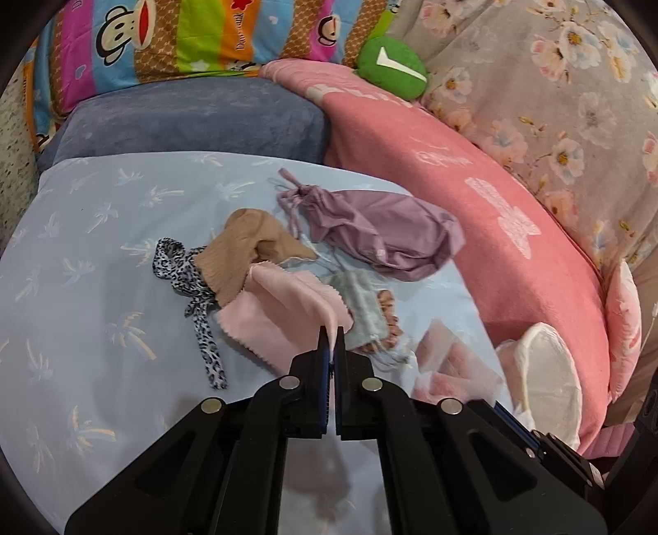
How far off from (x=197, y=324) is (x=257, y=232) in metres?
0.085

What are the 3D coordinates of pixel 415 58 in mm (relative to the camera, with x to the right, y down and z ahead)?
(382, -993, 841)

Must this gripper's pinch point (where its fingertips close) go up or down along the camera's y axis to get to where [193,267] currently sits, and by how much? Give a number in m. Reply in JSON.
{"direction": "up", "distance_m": 0.036}

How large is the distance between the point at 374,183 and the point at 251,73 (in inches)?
29.05

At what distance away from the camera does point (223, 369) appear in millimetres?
165

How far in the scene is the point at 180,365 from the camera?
15.3 cm

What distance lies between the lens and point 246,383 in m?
0.165

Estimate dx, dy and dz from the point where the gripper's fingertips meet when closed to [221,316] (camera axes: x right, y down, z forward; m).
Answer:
(-0.078, -0.002, 0.029)

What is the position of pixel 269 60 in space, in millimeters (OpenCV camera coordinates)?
(-240, -773, 678)

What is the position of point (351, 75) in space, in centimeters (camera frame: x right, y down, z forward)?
(7.2, -84.1, 86.1)

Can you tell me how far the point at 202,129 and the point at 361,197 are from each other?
0.402 meters

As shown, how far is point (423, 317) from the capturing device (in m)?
0.262

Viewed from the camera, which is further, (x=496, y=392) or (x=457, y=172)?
(x=457, y=172)

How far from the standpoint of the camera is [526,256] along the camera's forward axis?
384mm

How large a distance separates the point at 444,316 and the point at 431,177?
0.975ft

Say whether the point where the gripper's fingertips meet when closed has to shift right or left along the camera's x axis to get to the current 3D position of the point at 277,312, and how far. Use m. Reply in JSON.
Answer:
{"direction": "left", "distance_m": 0.035}

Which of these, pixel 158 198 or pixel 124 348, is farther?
pixel 158 198

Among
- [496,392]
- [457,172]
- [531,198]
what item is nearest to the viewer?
[496,392]

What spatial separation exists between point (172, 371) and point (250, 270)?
0.326ft

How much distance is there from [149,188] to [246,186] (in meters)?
0.130

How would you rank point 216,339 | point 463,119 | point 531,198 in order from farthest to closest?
point 463,119 → point 531,198 → point 216,339

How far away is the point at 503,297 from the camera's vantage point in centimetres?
39.3

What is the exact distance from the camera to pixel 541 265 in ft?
1.317

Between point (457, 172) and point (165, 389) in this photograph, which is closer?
point (165, 389)

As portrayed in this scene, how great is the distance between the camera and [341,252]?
0.279 meters

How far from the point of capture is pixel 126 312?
15.5 cm

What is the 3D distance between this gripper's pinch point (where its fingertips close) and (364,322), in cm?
7.7
